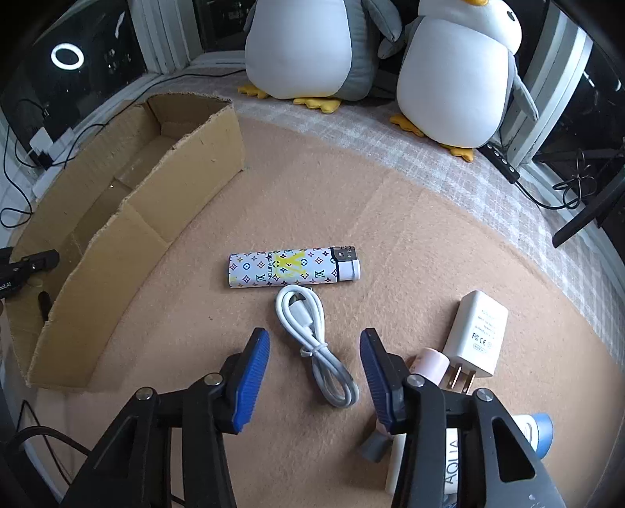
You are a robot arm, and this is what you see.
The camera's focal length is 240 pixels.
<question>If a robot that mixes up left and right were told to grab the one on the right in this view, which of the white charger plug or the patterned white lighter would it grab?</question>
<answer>the patterned white lighter</answer>
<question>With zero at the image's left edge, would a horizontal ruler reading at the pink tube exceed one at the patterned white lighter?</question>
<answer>yes</answer>
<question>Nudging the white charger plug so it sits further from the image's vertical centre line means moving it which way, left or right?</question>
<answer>right</answer>
